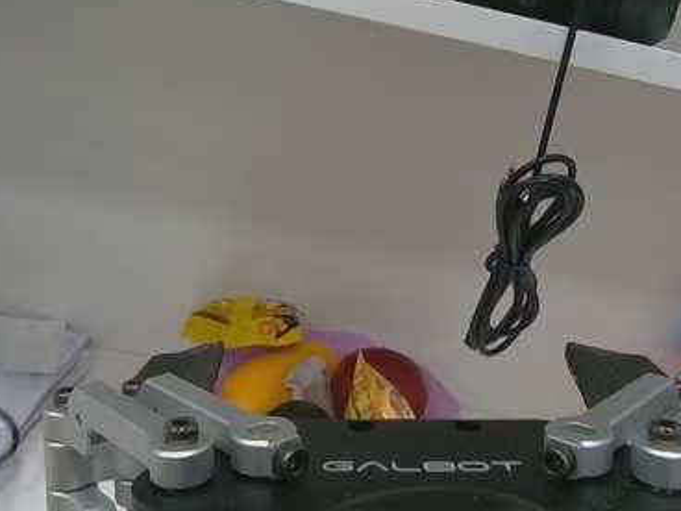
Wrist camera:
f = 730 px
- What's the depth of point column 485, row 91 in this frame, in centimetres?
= 60.8
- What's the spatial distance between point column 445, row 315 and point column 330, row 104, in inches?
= 8.7
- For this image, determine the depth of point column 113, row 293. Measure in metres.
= 0.657
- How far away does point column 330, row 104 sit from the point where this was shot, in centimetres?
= 60.8
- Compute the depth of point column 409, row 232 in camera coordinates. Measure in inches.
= 25.5
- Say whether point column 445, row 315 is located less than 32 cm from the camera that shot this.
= No
